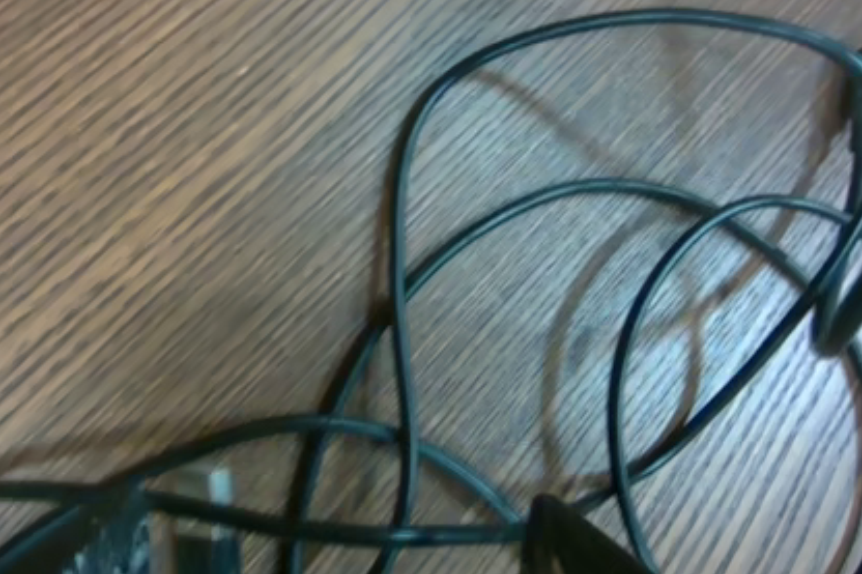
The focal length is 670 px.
the plug near (208, 552) side relative to gripper (left/right) - left
forward end effector travel left to the plug near (208, 552) - 2.3 cm
